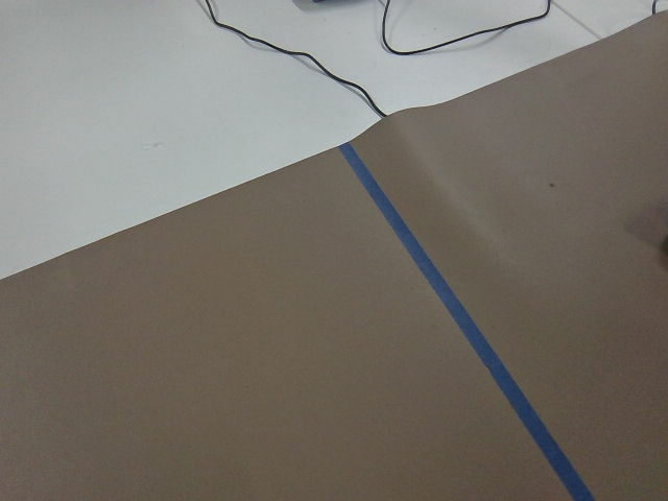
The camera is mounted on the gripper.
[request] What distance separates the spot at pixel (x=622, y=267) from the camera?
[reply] 33.1 centimeters
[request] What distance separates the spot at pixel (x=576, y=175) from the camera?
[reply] 37.4 centimeters
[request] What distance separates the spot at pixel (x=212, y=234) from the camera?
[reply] 37.0 centimeters
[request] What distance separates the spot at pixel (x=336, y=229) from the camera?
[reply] 36.4 centimeters
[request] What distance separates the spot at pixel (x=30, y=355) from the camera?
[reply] 32.9 centimeters
